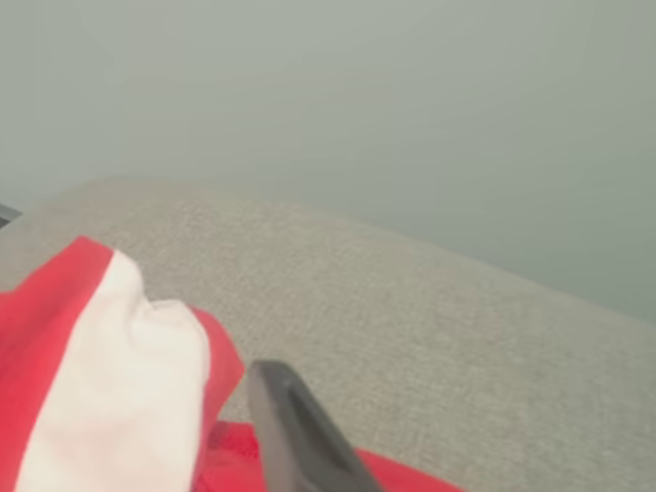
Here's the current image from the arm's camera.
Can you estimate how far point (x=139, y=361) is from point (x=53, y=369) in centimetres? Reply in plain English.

It's about 1.7 cm.

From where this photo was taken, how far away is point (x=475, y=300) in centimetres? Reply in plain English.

The camera is 33.4 cm from point (x=475, y=300).

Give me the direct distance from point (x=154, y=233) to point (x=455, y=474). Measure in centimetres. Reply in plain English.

Roughly 17.2 cm.

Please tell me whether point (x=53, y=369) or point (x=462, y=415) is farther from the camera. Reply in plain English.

Point (x=462, y=415), I'd say.

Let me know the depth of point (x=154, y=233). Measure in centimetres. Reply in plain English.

Maybe 32.1 cm.

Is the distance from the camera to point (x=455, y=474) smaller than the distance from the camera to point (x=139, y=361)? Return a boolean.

False

